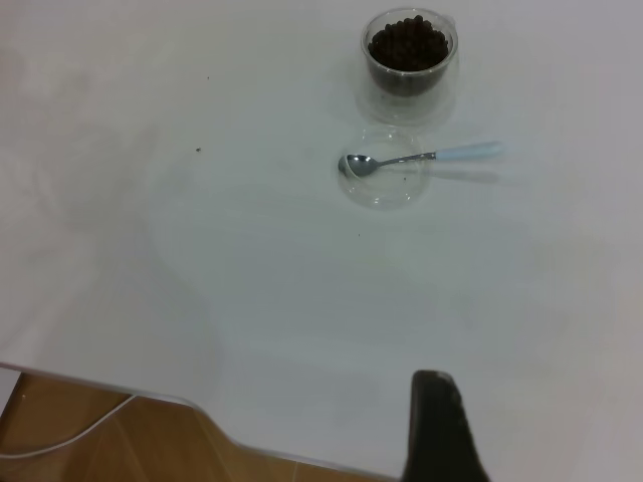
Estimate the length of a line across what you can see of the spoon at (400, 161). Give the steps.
Physical size ≈ 15.6 cm
Edge pixels: (338, 167), (502, 152)
Size in pixels = √((502 - 338)² + (167 - 152)²) = 165 px
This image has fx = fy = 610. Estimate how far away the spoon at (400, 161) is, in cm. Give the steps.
Distance = focal length × physical size / size in pixels = 610 × 15.6 / 165 = 57.7 cm
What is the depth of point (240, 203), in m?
0.573
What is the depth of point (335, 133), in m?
0.609
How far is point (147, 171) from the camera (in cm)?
59.7
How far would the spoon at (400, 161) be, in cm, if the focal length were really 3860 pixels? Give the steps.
Distance = focal length × physical size / size in pixels = 3860 × 15.6 / 165 = 364.9 cm
